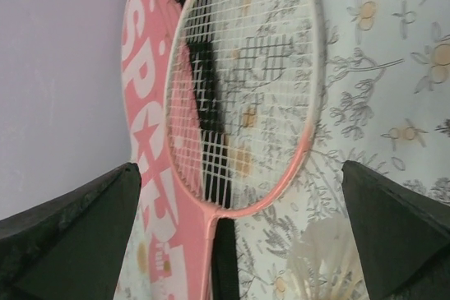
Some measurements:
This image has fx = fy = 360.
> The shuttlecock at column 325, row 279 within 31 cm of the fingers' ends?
yes
